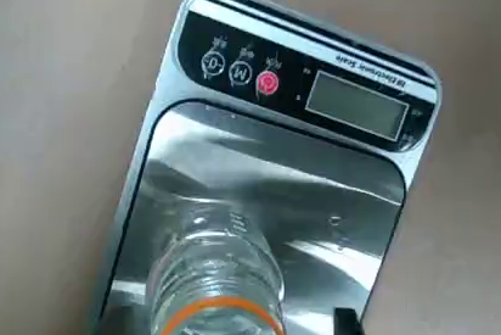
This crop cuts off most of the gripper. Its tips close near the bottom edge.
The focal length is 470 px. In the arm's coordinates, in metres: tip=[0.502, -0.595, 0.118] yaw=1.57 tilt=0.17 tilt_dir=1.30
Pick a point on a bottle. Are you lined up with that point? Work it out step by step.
Bottle: at (219, 320)
Spot straight below the gripper: (234, 324)
Error right in the image ~ -0.005 m
Error up in the image ~ 0.001 m
Image right, in the arm's axes = (cos(yaw), sin(yaw)) = (cos(1.57), sin(1.57)) = (0.001, 1.000)
Image up, in the arm's axes = (-sin(yaw), cos(yaw)) = (-1.000, 0.001)
Move = error right * image right + error up * image up = -0.005 * (0.001, 1.000) + 0.001 * (-1.000, 0.001) = (-0.001, -0.005) m
Goal = tip + move = (0.502, -0.595) + (-0.001, -0.005) = (0.501, -0.600) m
Length of the move = sqrt((-0.001)**2 + (-0.005)**2) = 0.005 m
Lined up (within 0.02 m)? 0.005 < 0.02, so yes
